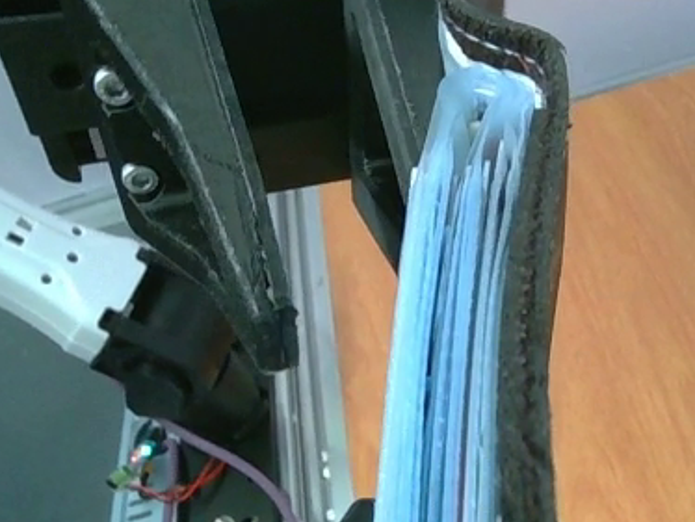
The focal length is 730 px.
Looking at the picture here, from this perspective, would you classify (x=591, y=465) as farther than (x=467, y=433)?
Yes

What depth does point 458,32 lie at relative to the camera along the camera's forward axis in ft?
0.285

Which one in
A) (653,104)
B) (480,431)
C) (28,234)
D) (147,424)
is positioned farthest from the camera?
(653,104)

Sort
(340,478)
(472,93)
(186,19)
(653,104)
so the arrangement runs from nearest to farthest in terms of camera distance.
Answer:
(472,93) < (186,19) < (340,478) < (653,104)

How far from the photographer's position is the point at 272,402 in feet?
1.798

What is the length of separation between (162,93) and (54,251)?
0.337 meters

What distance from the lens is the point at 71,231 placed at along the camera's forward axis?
43.4 cm

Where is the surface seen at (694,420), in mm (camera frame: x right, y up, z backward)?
(219, -101, -437)

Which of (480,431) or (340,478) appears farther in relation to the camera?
(340,478)

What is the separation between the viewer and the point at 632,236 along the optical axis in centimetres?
54.4

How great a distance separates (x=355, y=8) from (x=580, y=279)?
440 mm

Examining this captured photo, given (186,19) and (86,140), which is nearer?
(186,19)

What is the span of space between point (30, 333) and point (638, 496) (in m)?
0.527

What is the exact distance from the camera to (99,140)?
16.7 centimetres

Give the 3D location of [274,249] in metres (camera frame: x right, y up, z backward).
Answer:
(-0.010, 0.002, -0.105)

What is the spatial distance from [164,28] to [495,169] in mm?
67

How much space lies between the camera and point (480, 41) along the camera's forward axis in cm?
8.4

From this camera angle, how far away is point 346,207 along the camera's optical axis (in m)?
0.667

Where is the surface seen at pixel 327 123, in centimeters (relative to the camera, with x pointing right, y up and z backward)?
(-0.4, 3.1, -16.9)

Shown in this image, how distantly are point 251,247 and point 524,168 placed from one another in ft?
0.150

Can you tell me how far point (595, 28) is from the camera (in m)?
0.693

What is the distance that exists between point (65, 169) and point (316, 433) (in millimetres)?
384

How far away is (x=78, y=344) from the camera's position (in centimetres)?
42.9
